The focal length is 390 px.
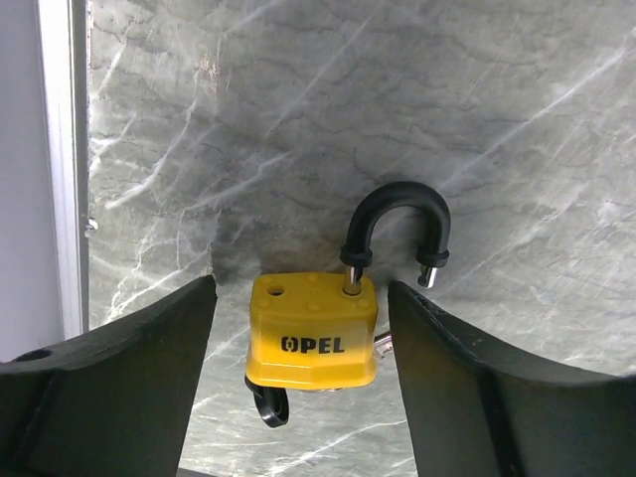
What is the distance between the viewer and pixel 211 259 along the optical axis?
0.150 metres

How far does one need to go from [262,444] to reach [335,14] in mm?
234

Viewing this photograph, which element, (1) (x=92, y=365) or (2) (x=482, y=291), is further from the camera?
(2) (x=482, y=291)

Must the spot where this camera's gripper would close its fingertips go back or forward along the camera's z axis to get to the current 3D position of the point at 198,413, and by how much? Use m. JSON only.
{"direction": "forward", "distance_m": 0.073}

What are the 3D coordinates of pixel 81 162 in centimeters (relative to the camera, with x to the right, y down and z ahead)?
(-7.8, -2.6, 12.9)

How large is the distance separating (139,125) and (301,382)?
0.331ft

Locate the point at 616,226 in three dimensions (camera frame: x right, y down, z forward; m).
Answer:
(0.098, -0.005, 0.126)

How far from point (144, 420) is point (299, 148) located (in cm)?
8.4

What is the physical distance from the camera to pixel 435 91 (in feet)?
0.347

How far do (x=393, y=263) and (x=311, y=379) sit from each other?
0.051 m

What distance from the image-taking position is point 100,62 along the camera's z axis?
4.26 inches

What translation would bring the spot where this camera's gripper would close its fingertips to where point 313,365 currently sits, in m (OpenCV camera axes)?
(0.005, 0.026, -0.013)

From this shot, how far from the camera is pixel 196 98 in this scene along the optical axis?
112 mm

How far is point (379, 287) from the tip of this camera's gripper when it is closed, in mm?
30

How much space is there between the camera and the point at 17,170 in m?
0.132

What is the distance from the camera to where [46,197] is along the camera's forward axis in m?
0.139

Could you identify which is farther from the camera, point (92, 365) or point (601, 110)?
point (601, 110)

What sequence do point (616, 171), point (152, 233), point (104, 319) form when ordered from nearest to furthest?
point (616, 171)
point (152, 233)
point (104, 319)

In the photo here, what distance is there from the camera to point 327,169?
0.403 feet

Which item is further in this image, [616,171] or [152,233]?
[152,233]

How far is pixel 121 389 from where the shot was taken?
0.260ft

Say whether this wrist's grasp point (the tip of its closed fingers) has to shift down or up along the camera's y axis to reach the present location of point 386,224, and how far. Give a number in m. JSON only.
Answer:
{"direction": "up", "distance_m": 0.023}

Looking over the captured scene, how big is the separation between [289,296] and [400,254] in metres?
0.043

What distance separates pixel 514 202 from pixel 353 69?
6.7 cm

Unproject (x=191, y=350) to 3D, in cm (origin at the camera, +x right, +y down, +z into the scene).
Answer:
(-3.9, 3.4, 12.1)

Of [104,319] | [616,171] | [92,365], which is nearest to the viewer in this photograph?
[92,365]

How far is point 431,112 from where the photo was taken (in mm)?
109
